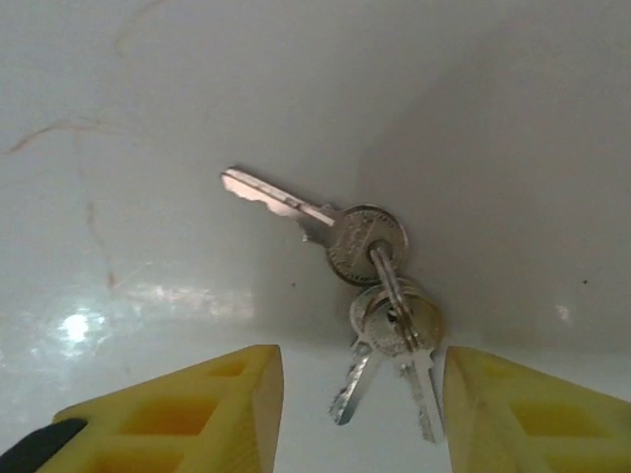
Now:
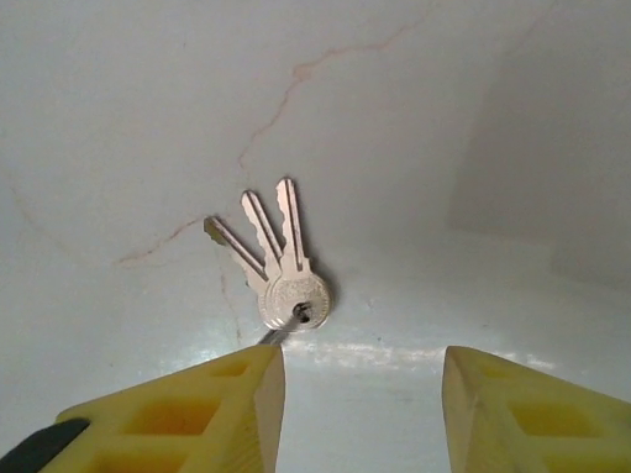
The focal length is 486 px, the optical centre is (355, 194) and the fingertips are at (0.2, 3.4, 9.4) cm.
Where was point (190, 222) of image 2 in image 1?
[43, 130]
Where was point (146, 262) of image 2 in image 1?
out of view
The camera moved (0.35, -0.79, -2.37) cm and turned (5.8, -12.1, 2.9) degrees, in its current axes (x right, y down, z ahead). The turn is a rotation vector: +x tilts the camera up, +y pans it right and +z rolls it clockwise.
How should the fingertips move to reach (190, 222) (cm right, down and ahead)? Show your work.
Match in image 1: (43, 130)
Lens distortion: small
Corrected for the turn = (43, 130) rotated by (-5.8, 12.1, -2.9) degrees = (172, 195)
Disparity in y = 195 - 222 = -27 px
Pixels from centre = 195 - 194 = 1 px
Depth = (focal length * move down - pixels from centre * move ahead) / disparity = (486 * (-0.79) - 1 * (-2.37)) / (-27) = (-383.94 - (-2.37)) / (-27) = -381.57 / (-27) = 14.1 cm
Right of the camera = (x - centre x) * depth / focal length = (190 - 355) * 14.1 / 486 = -4.8 cm
Down from the camera = (y - centre y) * depth / focal length = (222 - 194) * 14.1 / 486 = 0.8 cm
Offset = (right, down, depth) - fingertips = (-4.8, 0.8, 14.1) - (0.2, 3.4, 9.4) = (-5.0, -2.6, 4.7) cm
Between the fingers? no
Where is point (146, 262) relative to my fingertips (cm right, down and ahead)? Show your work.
Match in image 1: out of view, so can't triangulate
Depth ≈ 14.4 cm
Right of the camera = (x - centre x) * depth / focal length = (146 - 355) * 14.4 / 486 = -6.2 cm
Down from the camera = (y - centre y) * depth / focal length = (262 - 194) * 14.4 / 486 = 2.0 cm
Offset = (right, down, depth) - fingertips = (-6.2, 2.0, 14.4) - (0.2, 3.4, 9.4) = (-6.4, -1.4, 5.0) cm
Between the fingers? no
